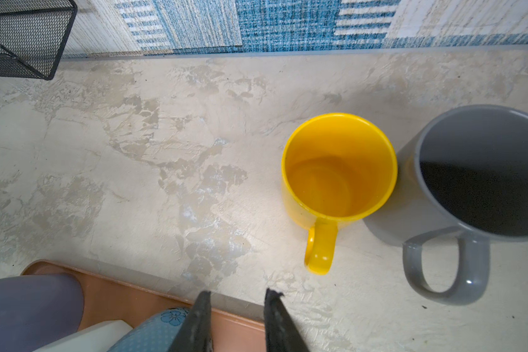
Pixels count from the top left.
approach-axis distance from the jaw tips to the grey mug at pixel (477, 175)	90 mm.
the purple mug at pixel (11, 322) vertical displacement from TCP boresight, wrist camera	105 mm down.
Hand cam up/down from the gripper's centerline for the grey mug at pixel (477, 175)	Up.
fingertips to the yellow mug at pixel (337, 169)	192 mm.
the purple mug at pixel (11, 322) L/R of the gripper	Left.
